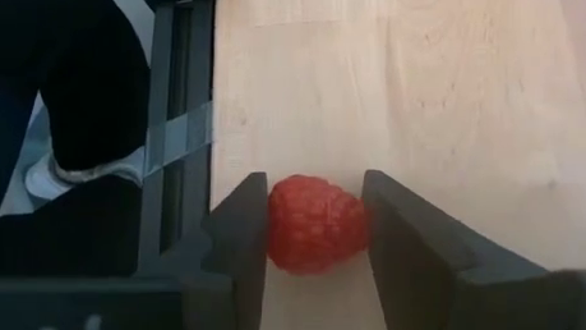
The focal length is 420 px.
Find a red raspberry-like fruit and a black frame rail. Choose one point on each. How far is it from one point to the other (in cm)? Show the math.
Red raspberry-like fruit: pixel (318, 224), depth ≈ 8.9 cm
Black frame rail: pixel (170, 74), depth ≈ 11.6 cm
Gap across the image ≈ 5.2 cm
Depth gap = 11.6 - 8.9 = 2.7 cm
Distance = sqrt(gap across the image^2 + depth gap^2) = sqrt(5.2^2 + 2.7^2) = 5.9 cm
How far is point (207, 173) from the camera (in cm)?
10.9
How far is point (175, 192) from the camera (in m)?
0.108
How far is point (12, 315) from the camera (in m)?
0.035
